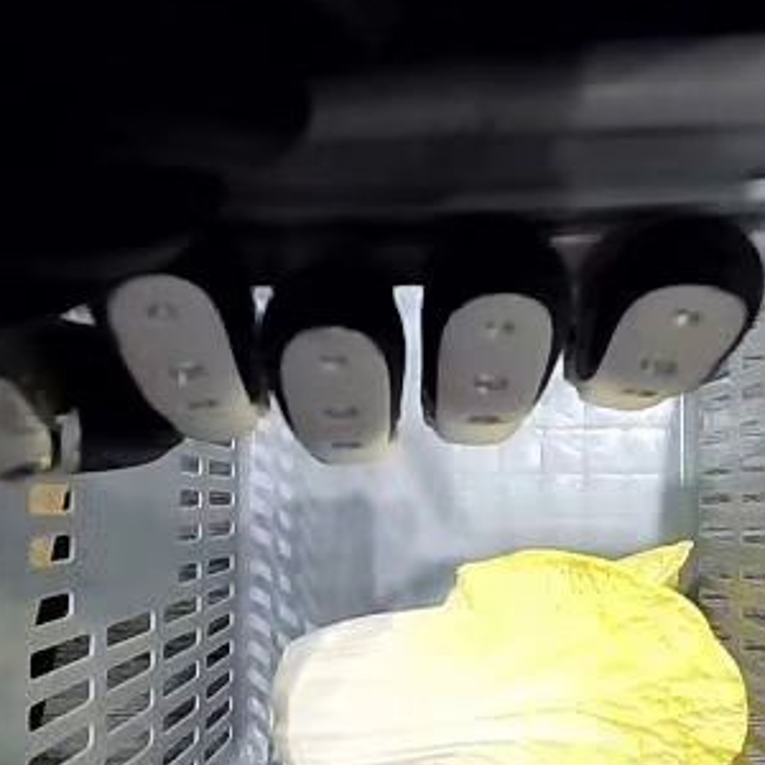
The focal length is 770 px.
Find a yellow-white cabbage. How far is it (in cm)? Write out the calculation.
Position in the image: (529, 694)
Endpoints: (274, 687), (745, 687)
Apparent size = 745 - 274 = 471 px
Actual size: about 18.3 cm
Depth = focal length * actual size / apparent size = 770 * 18.3 / 471 = 29.9 cm
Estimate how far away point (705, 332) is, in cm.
8.1
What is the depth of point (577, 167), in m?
0.068
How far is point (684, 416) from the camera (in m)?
0.350
